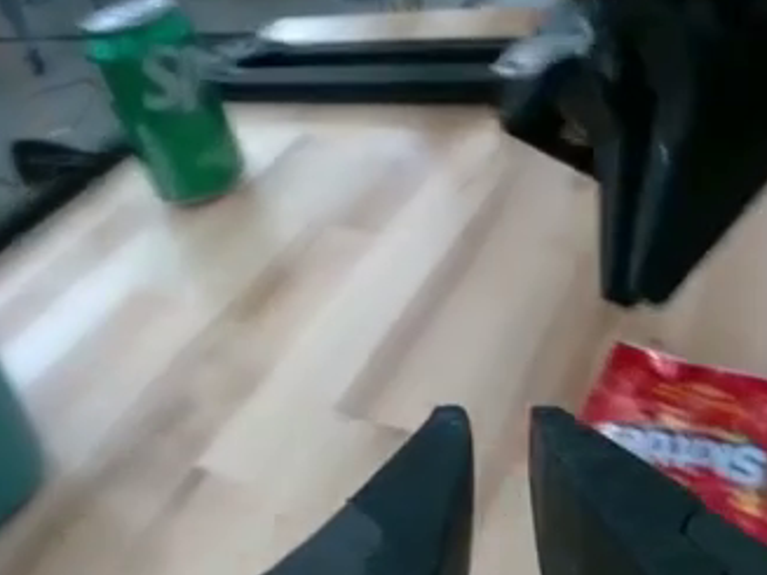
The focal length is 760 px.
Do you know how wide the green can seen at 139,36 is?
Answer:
~0.058m.
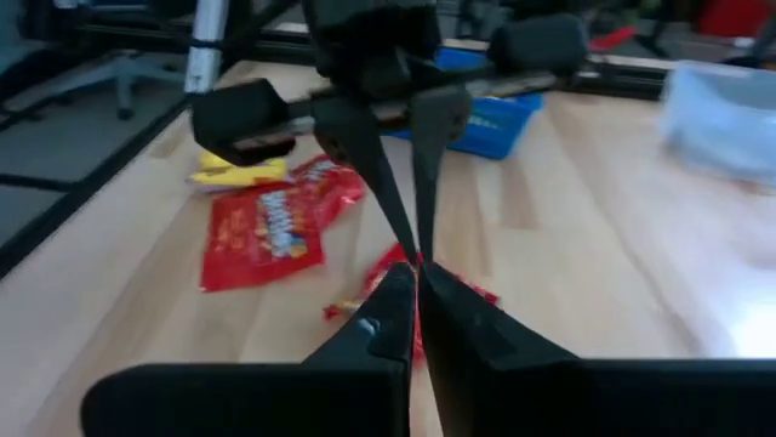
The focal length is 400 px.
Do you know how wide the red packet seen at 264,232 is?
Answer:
~0.068m.
